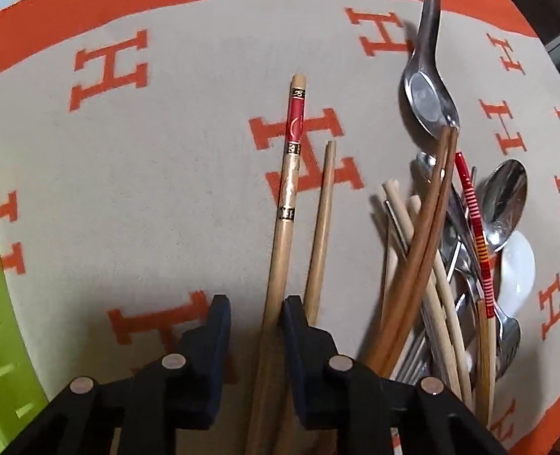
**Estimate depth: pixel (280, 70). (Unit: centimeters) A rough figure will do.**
approximately 14 cm

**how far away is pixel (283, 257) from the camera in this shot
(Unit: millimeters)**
approximately 124 mm

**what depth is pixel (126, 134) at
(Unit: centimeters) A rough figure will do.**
approximately 12 cm

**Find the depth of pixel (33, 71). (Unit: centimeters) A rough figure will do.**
approximately 11 cm

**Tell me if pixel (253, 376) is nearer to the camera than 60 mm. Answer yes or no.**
no

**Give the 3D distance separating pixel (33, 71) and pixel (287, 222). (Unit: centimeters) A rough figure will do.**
approximately 17 cm

